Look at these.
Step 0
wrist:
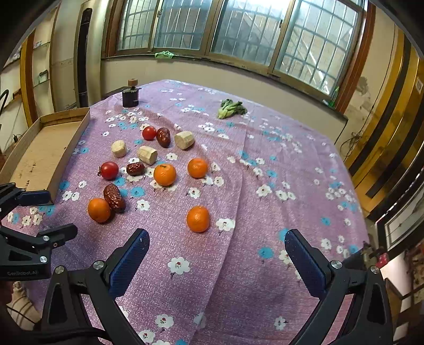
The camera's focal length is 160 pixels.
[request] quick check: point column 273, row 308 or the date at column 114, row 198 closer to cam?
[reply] Point column 273, row 308.
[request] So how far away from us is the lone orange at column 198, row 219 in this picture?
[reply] 7.6 inches.
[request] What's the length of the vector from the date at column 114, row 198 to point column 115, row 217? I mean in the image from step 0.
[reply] 1.1 inches.
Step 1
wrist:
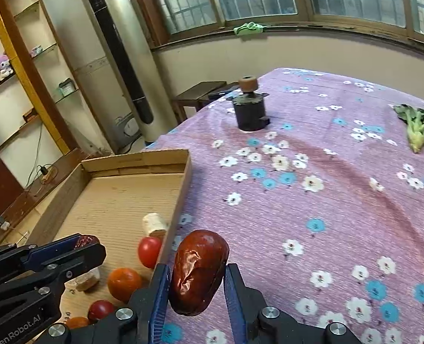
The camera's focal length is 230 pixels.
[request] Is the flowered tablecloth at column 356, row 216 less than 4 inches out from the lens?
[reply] No.
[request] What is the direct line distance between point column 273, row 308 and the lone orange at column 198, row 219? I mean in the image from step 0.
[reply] 6.0 inches.
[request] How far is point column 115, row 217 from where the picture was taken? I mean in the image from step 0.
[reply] 7.5 inches.
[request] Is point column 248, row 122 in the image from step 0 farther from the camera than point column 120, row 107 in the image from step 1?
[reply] No.
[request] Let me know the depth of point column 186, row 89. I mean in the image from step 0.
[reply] 25.3 inches.
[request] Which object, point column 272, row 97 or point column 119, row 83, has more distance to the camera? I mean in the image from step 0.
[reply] Point column 119, row 83.
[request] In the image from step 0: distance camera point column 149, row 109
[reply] 17.3 inches.
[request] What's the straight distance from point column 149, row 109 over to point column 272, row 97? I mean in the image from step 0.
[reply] 42.9 inches.
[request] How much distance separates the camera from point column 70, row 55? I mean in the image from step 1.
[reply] 61.6 inches.
